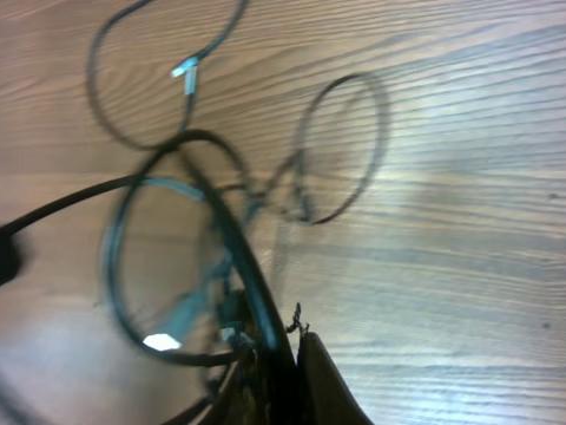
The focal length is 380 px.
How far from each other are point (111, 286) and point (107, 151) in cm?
16.9

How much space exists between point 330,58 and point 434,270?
8.60 inches

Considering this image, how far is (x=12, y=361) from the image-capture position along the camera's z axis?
0.588 m

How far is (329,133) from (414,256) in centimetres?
13.9

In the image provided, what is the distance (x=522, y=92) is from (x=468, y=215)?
0.108 metres

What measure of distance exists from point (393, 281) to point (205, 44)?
0.309 meters

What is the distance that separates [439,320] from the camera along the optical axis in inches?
13.59

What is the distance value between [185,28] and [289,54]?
126 mm

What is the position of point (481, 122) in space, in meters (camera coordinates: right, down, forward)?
(0.167, -0.076, 0.314)

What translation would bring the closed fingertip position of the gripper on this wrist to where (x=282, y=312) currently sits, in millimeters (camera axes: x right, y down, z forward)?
(-3, 71, 310)

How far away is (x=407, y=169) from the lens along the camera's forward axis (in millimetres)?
341

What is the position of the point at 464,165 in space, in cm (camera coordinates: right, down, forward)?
(15.6, -4.0, 32.3)

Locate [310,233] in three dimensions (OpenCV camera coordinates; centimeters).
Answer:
(2.8, 2.1, 38.3)

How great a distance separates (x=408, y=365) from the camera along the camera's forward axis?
36.1cm

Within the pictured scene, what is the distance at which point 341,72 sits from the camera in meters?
0.353

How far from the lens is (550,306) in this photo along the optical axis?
1.016 feet

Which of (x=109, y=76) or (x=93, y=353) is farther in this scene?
(x=93, y=353)

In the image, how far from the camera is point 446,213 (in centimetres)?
33.2

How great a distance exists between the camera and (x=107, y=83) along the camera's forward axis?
1.506ft

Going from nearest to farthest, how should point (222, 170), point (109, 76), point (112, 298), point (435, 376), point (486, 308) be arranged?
1. point (486, 308)
2. point (435, 376)
3. point (222, 170)
4. point (109, 76)
5. point (112, 298)

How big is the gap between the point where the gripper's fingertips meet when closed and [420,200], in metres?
0.277

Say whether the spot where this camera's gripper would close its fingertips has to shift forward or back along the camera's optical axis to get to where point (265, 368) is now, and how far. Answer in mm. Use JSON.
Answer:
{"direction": "back", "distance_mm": 23}

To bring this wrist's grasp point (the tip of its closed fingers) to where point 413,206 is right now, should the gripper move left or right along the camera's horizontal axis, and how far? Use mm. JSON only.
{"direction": "right", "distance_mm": 115}

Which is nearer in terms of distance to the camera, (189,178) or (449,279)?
(449,279)

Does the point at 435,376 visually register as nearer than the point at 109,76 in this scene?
Yes

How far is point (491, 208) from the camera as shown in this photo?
318 millimetres

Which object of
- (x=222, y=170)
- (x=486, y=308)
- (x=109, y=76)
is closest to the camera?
(x=486, y=308)
